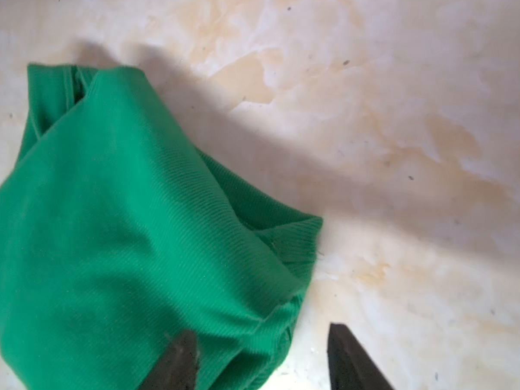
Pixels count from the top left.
The horizontal offset in the image from the tool tip to the green fabric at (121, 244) is 3 in to the left.
In the gripper's forward direction, the gap from the tips to the green fabric measures 2 in.
